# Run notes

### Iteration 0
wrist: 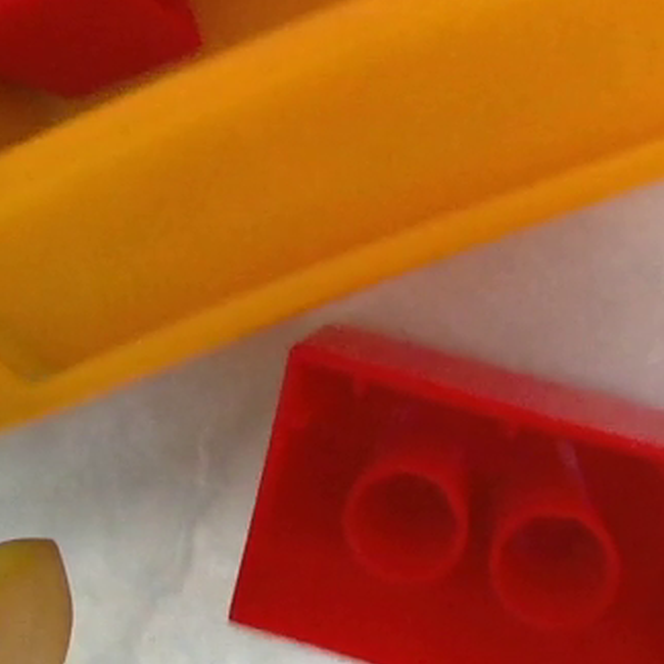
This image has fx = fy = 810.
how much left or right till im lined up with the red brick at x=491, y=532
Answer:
1.2 centimeters right

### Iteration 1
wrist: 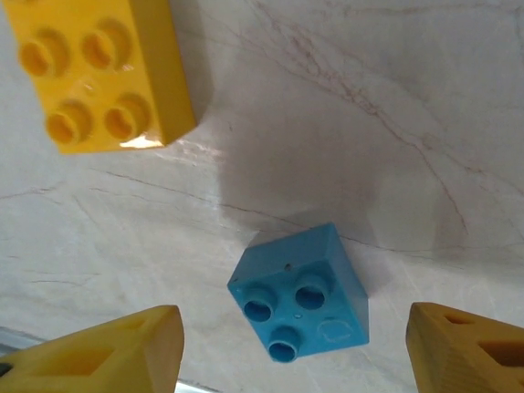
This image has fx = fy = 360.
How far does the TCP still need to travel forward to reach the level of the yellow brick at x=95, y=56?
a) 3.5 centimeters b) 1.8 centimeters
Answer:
b)

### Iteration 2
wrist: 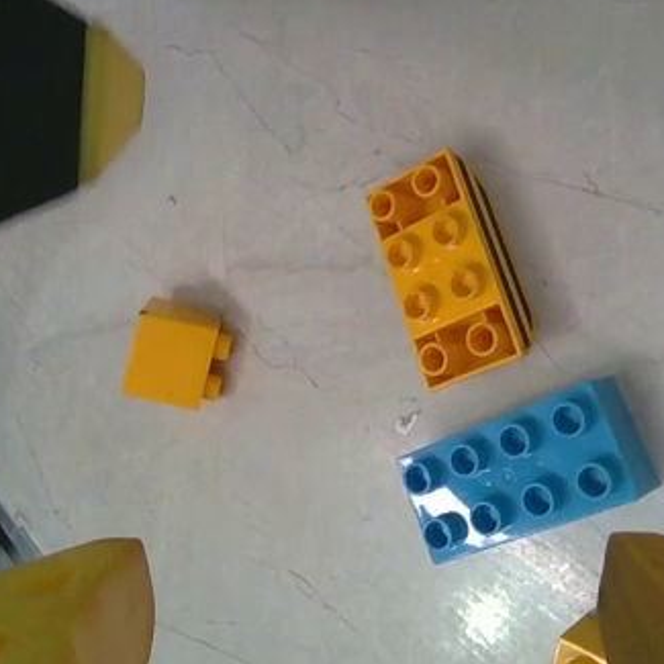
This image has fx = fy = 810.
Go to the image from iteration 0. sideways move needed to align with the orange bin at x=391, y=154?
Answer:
0.1 centimeters right
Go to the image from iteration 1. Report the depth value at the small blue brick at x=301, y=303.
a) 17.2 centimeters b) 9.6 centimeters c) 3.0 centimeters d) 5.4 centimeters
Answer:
b)
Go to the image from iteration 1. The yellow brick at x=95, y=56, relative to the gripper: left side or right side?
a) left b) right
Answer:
a)
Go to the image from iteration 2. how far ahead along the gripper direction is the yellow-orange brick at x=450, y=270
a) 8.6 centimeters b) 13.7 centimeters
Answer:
b)
